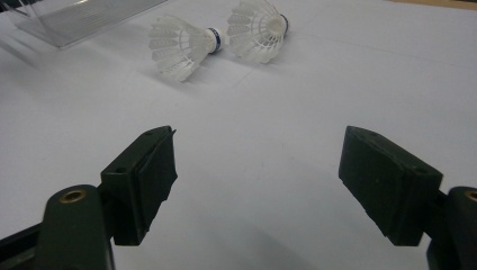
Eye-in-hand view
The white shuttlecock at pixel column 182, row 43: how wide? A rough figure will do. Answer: I'd say 56 millimeters.
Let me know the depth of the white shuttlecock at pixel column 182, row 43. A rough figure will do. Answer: The white shuttlecock at pixel column 182, row 43 sits about 248 millimeters away.
